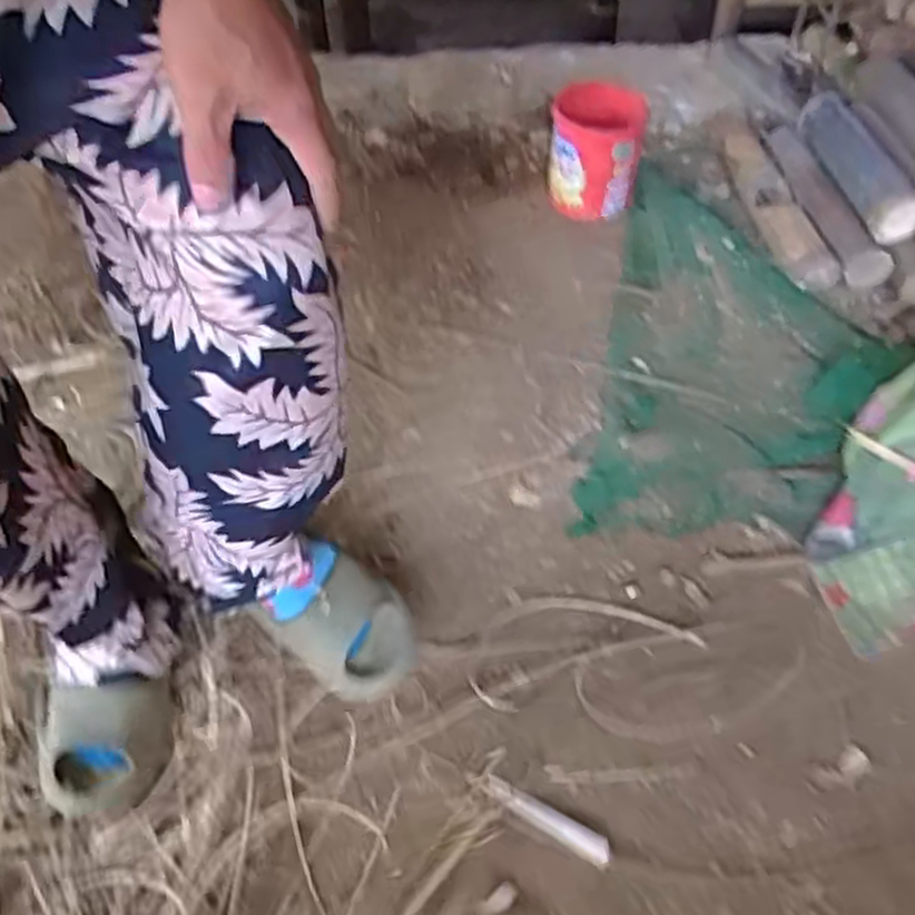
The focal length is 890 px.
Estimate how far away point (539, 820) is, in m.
0.798
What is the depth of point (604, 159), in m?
1.306
